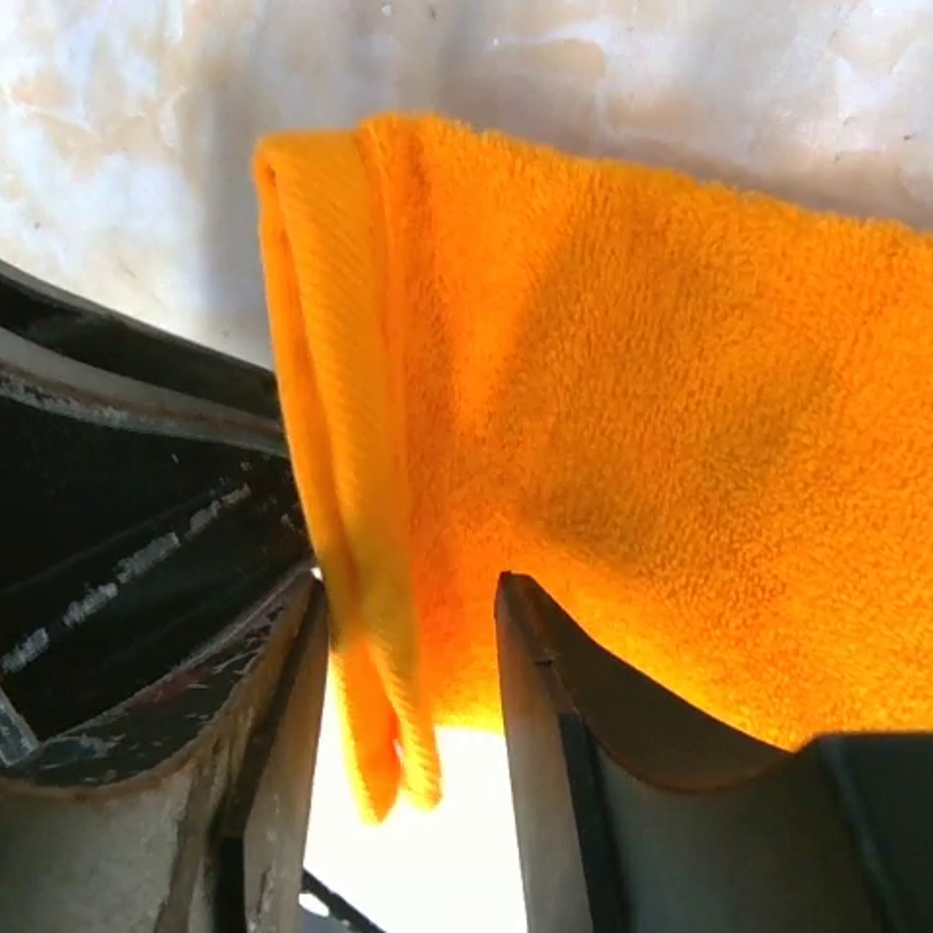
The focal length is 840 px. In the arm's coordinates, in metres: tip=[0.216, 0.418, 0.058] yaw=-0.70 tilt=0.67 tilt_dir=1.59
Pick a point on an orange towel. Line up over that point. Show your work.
Orange towel: at (854, 451)
Going straight down, the gripper lands at: (417, 587)
Gap right in the picture ≈ 0.064 m
Gap up in the picture ≈ 0.031 m
Picture right, in the arm's axes = (cos(yaw), sin(yaw)) = (cos(-0.70), sin(-0.70)) = (0.765, -0.644)
Picture up, in the arm's axes = (-sin(yaw), cos(yaw)) = (0.644, 0.765)
Move = gap right × picture right + gap up × picture up = 0.064 × (0.765, -0.644) + 0.031 × (0.644, 0.765) = (0.069, -0.018) m
Goal = tip + move = (0.216, 0.418) + (0.069, -0.018) = (0.285, 0.400) m
Distance to move = √(0.069² + (-0.018)²) = 0.071 m
Lined up before the move (within 0.02 m)? 0.071 ≥ 0.02, so no
